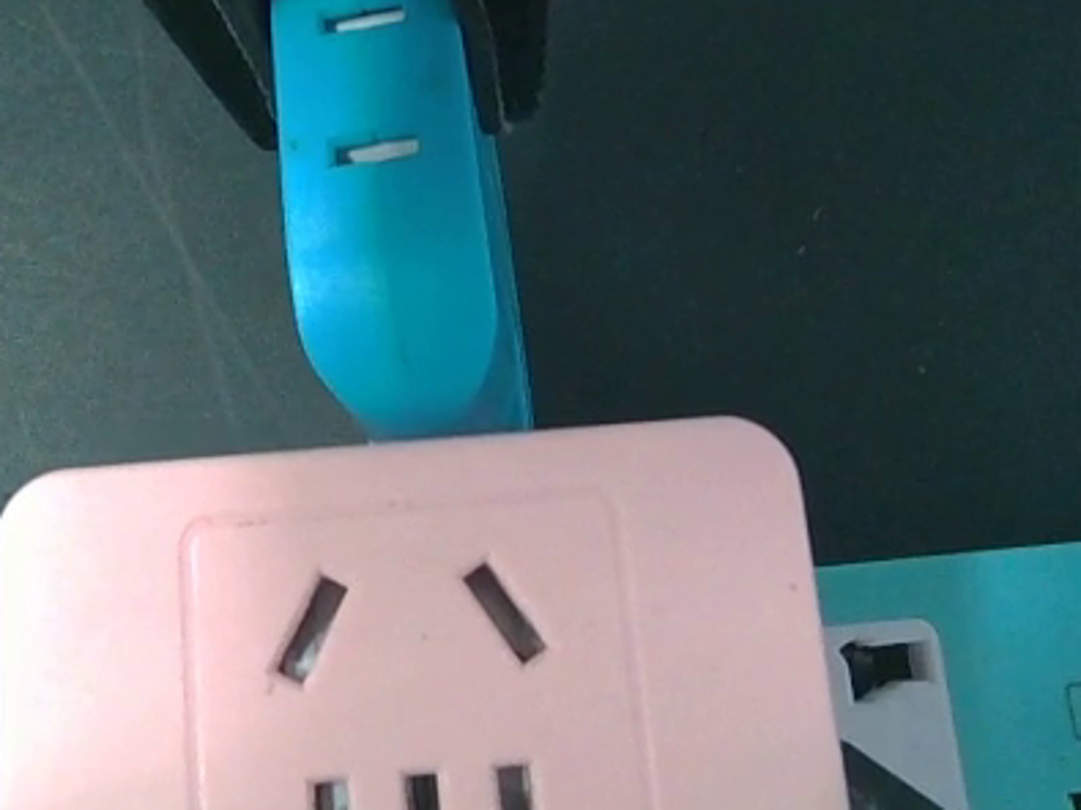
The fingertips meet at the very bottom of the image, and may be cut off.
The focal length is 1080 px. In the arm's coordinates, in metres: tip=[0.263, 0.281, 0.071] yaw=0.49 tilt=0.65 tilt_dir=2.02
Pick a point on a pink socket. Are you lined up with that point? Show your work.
Pink socket: pixel (411, 726)
Going straight down, the gripper lands at: (444, 800)
Gap right in the picture ≈ -0.003 m
Gap up in the picture ≈ 0.007 m
Picture right, in the arm's axes = (cos(yaw), sin(yaw)) = (cos(0.49), sin(0.49)) = (0.882, 0.471)
Picture up, in the arm's axes = (-sin(yaw), cos(yaw)) = (-0.471, 0.882)
Move = gap right × picture right + gap up × picture up = -0.003 × (0.882, 0.471) + 0.007 × (-0.471, 0.882) = (-0.006, 0.005) m
Target = tip + move = (0.263, 0.281) + (-0.006, 0.005) = (0.257, 0.286) m
Length of the move = √((-0.006)² + 0.005²) = 0.008 m
Lined up (within 0.02 m)? 0.008 < 0.02, so yes
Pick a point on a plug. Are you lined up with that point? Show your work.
Plug: pixel (392, 288)
Going straight down, the gripper lands at: (444, 800)
Gap right in the picture ≈ -0.004 m
Gap up in the picture ≈ 0.042 m
Picture right, in the arm's axes = (cos(yaw), sin(yaw)) = (cos(0.49), sin(0.49)) = (0.882, 0.471)
Picture up, in the arm's axes = (-sin(yaw), cos(yaw)) = (-0.471, 0.882)
Move = gap right × picture right + gap up × picture up = -0.004 × (0.882, 0.471) + 0.042 × (-0.471, 0.882) = (-0.023, 0.035) m
Target = tip + move = (0.263, 0.281) + (-0.023, 0.035) = (0.240, 0.316) m
Length of the move = √((-0.023)² + 0.035²) = 0.042 m
Lined up (within 0.02 m)? 0.042 ≥ 0.02, so no
